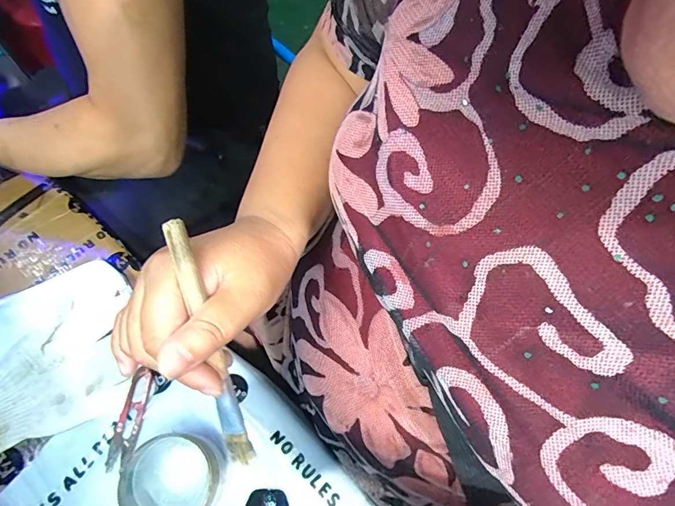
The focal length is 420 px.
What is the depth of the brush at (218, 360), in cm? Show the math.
Edges: (169, 219), (246, 464)
Real span parallel to the image plane ≈ 14.1 cm
Span in pixels = √((246 − 169)² + (464 − 219)²) = 257 px
Depth = focal length × real span / span in pixels = 420 × 14.1 / 257 = 23.0 cm
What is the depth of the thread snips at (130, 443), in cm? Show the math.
Edges: (141, 366), (110, 471)
Real span parallel to the image plane ≈ 11.5 cm
Span in pixels = √((141 − 110)² + (471 − 366)²) = 109 px
Depth = focal length × real span / span in pixels = 420 × 11.5 / 109 = 44.3 cm
